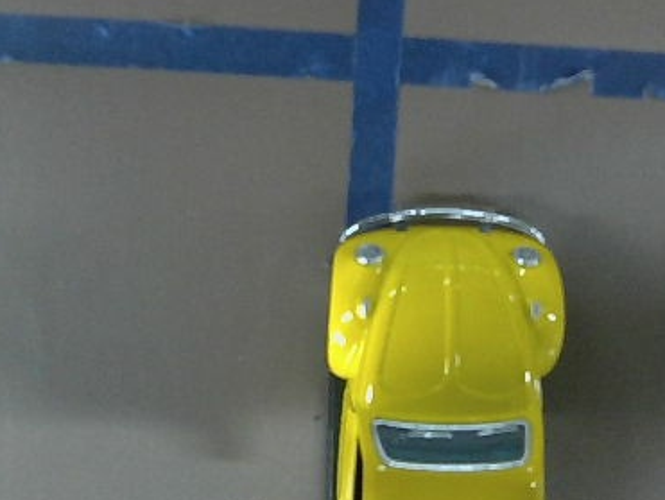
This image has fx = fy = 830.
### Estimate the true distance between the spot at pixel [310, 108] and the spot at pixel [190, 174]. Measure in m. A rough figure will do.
roughly 0.03 m

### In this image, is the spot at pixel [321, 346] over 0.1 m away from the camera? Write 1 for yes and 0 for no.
1

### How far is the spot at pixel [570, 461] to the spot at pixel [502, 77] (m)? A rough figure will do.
roughly 0.09 m

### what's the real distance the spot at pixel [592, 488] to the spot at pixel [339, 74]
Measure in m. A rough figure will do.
roughly 0.11 m

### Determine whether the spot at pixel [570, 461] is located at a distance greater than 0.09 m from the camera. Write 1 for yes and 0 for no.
1

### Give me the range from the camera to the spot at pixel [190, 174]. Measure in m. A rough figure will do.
roughly 0.18 m

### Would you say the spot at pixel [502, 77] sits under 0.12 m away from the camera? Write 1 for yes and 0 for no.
0

